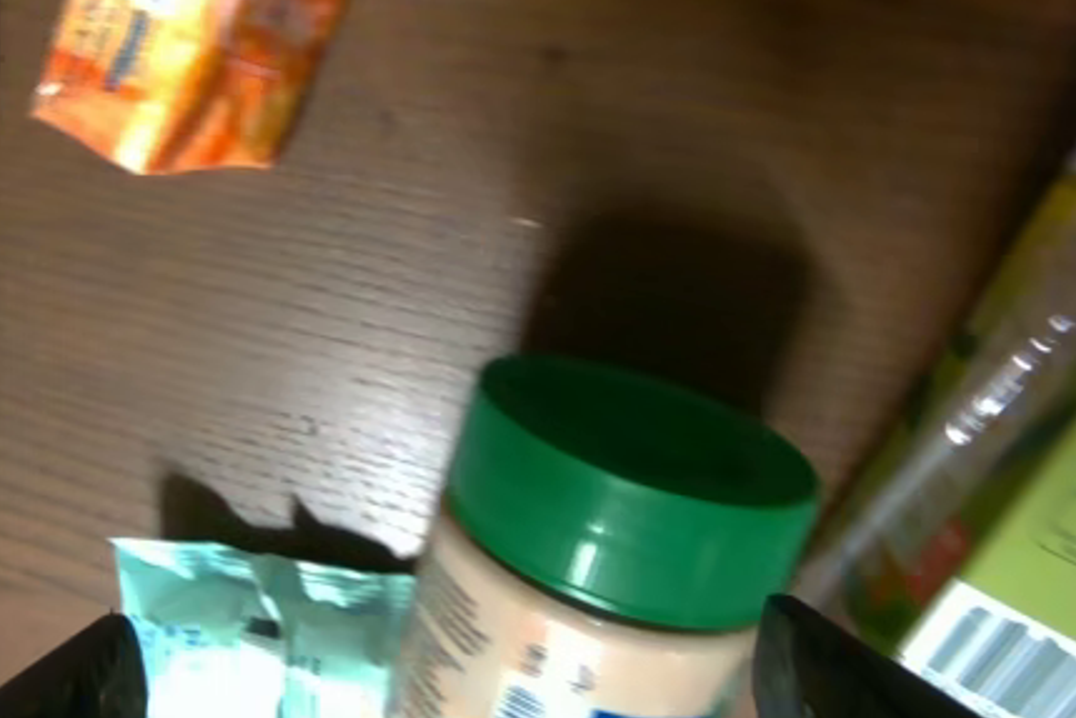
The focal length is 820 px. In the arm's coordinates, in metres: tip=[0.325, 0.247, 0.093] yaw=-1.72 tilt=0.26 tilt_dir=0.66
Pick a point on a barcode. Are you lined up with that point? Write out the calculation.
Barcode: pixel (1049, 689)
Spot straight below the gripper: (482, 523)
Gap right in the image ~ 0.091 m
Gap up in the image ~ -0.022 m
Image right, in the arm's axes = (cos(yaw), sin(yaw)) = (cos(-1.72), sin(-1.72)) = (-0.149, -0.989)
Image up, in the arm's axes = (-sin(yaw), cos(yaw)) = (0.989, -0.149)
Move = gap right * image right + gap up * image up = 0.091 * (-0.149, -0.989) + (-0.022) * (0.989, -0.149) = (-0.035, -0.087) m
New position = tip + move = (0.325, 0.247) + (-0.035, -0.087) = (0.290, 0.160) m
Distance to move = sqrt((-0.035)**2 + (-0.087)**2) = 0.094 m
Lined up (within 0.02 m)? 0.094 >= 0.02, so no
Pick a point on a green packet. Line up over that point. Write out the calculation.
Green packet: pixel (271, 631)
Spot straight below the gripper: (482, 523)
Gap right in the image ~ -0.056 m
Gap up in the image ~ -0.051 m
Image right, in the arm's axes = (cos(yaw), sin(yaw)) = (cos(-1.72), sin(-1.72)) = (-0.149, -0.989)
Image up, in the arm's axes = (-sin(yaw), cos(yaw)) = (0.989, -0.149)
Move = gap right * image right + gap up * image up = -0.056 * (-0.149, -0.989) + (-0.051) * (0.989, -0.149) = (-0.042, 0.063) m
New position = tip + move = (0.325, 0.247) + (-0.042, 0.063) = (0.283, 0.310) m
Distance to move = sqrt((-0.042)**2 + 0.063**2) = 0.076 m
Lined up to begin with (within 0.02 m)? 0.076 >= 0.02, so no
